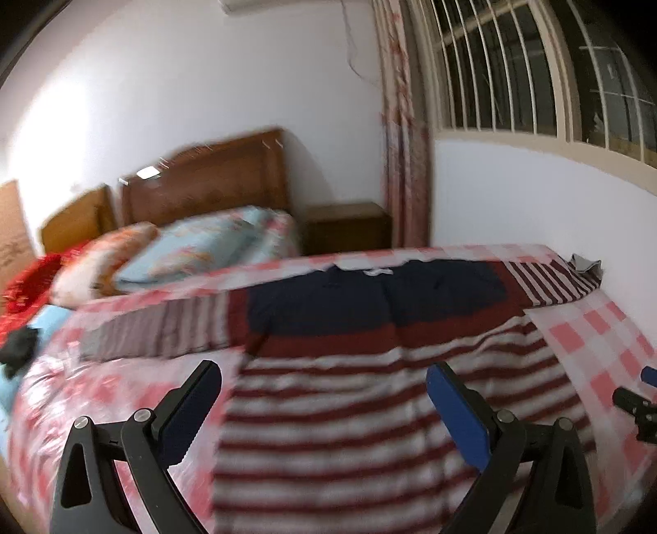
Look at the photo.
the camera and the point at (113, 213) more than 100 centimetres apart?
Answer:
yes
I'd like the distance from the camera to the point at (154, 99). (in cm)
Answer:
about 128.4 centimetres
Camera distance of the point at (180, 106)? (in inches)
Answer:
about 53.5 inches
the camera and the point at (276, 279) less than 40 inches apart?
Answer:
yes
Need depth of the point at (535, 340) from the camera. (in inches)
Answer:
about 9.8 inches
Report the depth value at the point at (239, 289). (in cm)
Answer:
about 42.5 centimetres
